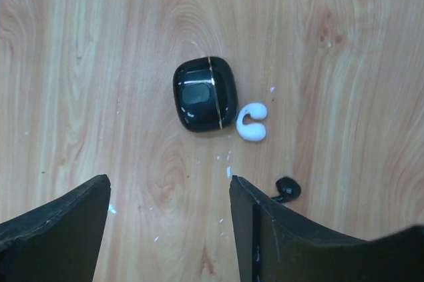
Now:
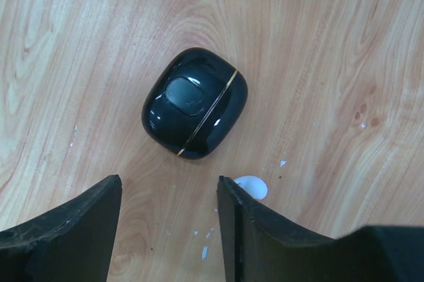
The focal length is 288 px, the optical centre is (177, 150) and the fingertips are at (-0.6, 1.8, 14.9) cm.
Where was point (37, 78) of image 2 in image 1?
[89, 73]
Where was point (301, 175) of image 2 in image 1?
[289, 94]
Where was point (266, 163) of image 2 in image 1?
[259, 92]
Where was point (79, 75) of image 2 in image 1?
[114, 65]
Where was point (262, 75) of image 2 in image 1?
[238, 29]
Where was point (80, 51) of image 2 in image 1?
[112, 48]
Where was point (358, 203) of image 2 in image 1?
[345, 104]
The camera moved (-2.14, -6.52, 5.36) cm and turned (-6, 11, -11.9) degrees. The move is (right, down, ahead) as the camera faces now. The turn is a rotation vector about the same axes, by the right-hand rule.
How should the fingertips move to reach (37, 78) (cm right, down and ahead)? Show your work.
Match in image 1: (89, 73)
Lens distortion: small
With the camera's turn undone = (89, 73) rotated by (6, -11, 11.9) degrees = (43, 7)
Parallax in y = 7 - 78 = -71 px
Pixels from centre = 7 - 150 = -143 px
Depth = (focal length * move down - pixels from centre * move ahead) / parallax = (288 * (-6.52) - (-143) * 5.36) / (-71) = (-1877.76 - (-766.48)) / (-71) = -1111.28 / (-71) = 15.7 cm
Right of the camera = (x - centre x) * depth / focal length = (37 - 177) * 15.7 / 288 = -7.6 cm
Down from the camera = (y - centre y) * depth / focal length = (78 - 150) * 15.7 / 288 = -3.9 cm
From the fingertips = (right, down, depth) - fingertips = (-7.6, -3.9, 15.7) - (-0.6, 1.8, 14.9) = (-7.0, -5.7, 0.8) cm
Between the fingers? no
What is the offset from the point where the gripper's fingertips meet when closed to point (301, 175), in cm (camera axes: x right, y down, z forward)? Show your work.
Match in image 1: (289, 94)
Lens distortion: small
With the camera's turn undone = (289, 94) rotated by (6, -11, 11.9) degrees = (243, 84)
Parallax in y = 84 - 175 = -91 px
Pixels from centre = 84 - 150 = -66 px
Depth = (focal length * move down - pixels from centre * move ahead) / parallax = (288 * (-6.52) - (-66) * 5.36) / (-91) = (-1877.76 - (-353.76)) / (-91) = -1524 / (-91) = 16.7 cm
Right of the camera = (x - centre x) * depth / focal length = (301 - 177) * 16.7 / 288 = 7.2 cm
Down from the camera = (y - centre y) * depth / focal length = (175 - 150) * 16.7 / 288 = 1.4 cm
From the fingertips = (right, down, depth) - fingertips = (7.2, 1.4, 16.7) - (-0.6, 1.8, 14.9) = (7.8, -0.4, 1.8) cm
Between the fingers? no
